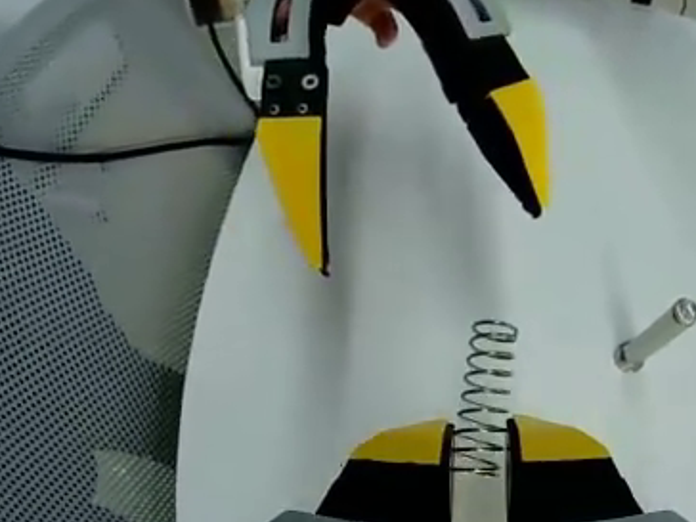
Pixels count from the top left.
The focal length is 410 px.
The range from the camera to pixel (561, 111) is 0.256 metres.
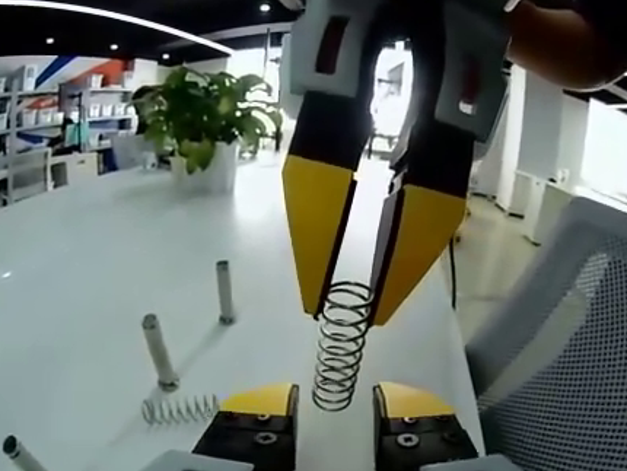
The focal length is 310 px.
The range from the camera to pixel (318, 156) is 0.086 metres.
